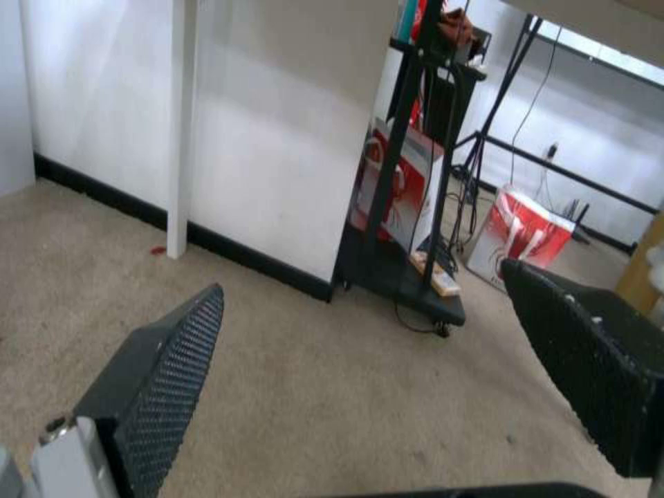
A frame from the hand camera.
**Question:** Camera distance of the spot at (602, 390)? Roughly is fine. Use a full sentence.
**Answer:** Relative to the camera, the spot at (602, 390) sits at a depth of 74 millimetres.

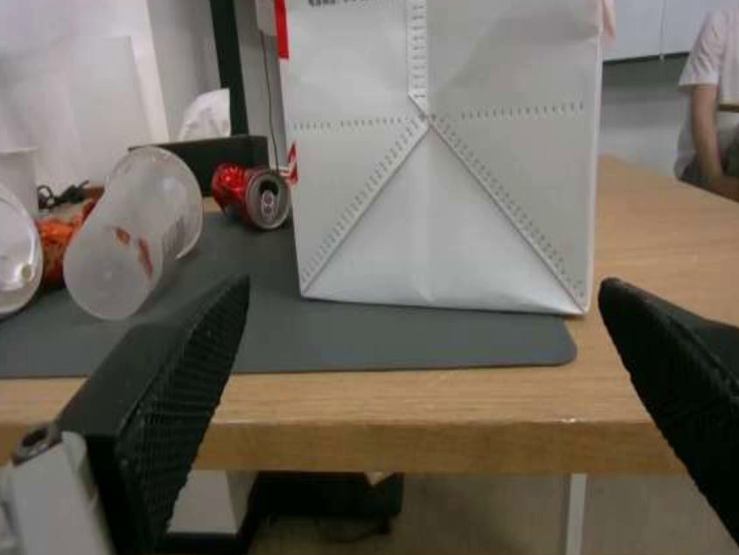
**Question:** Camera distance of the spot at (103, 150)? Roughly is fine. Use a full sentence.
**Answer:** Relative to the camera, the spot at (103, 150) sits at a depth of 863 millimetres.

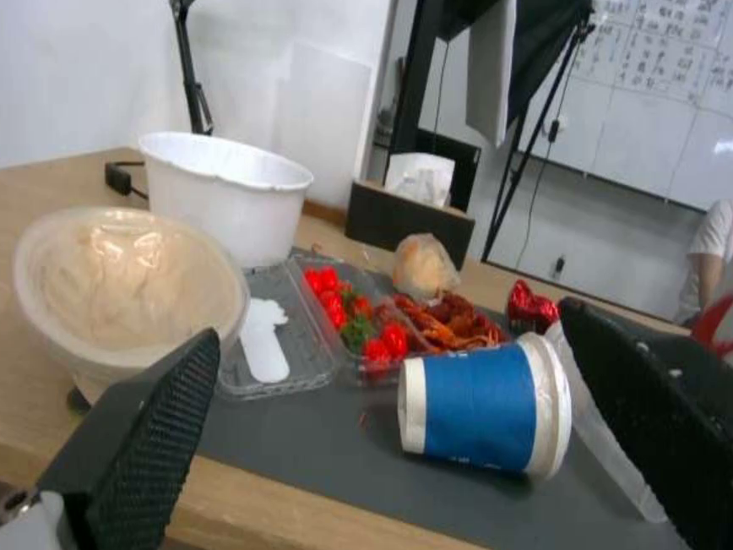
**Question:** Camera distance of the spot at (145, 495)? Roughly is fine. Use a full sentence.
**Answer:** Relative to the camera, the spot at (145, 495) sits at a depth of 77 millimetres.

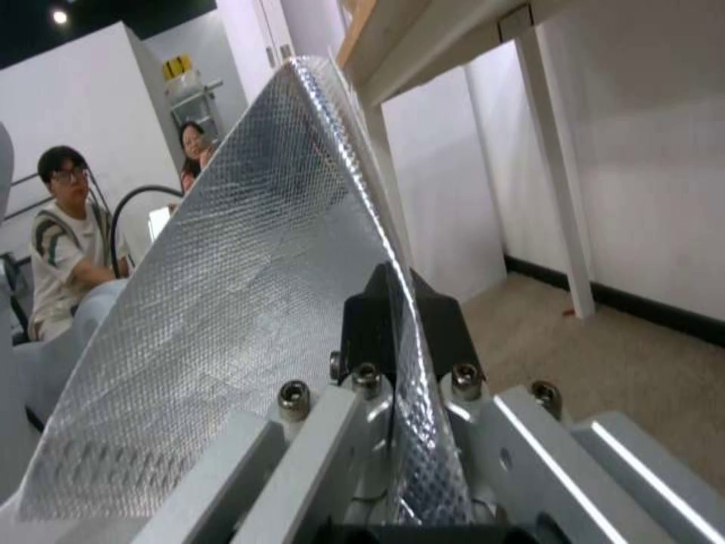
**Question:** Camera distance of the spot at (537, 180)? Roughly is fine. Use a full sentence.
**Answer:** Relative to the camera, the spot at (537, 180) sits at a depth of 1247 millimetres.

